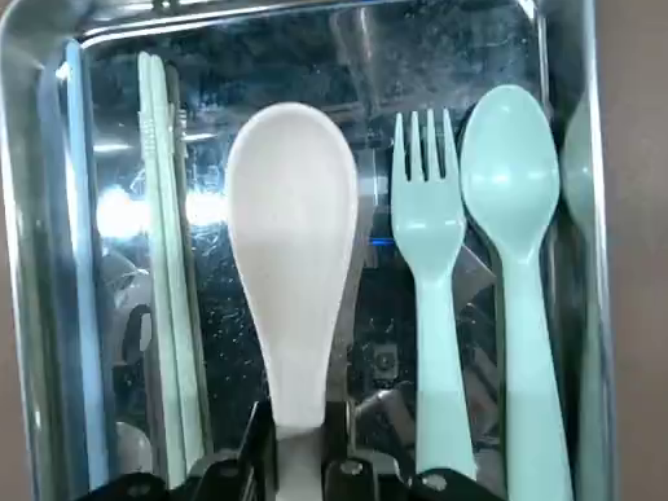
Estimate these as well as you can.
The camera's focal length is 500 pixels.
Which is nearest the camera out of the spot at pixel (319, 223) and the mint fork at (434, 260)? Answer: the spot at pixel (319, 223)
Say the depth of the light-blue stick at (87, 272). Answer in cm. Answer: about 20.2cm
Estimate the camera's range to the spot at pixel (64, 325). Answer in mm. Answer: about 202mm
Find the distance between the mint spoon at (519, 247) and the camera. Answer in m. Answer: about 0.171m
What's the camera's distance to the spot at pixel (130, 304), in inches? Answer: about 7.9in
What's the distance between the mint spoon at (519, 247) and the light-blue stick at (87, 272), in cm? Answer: about 16.6cm
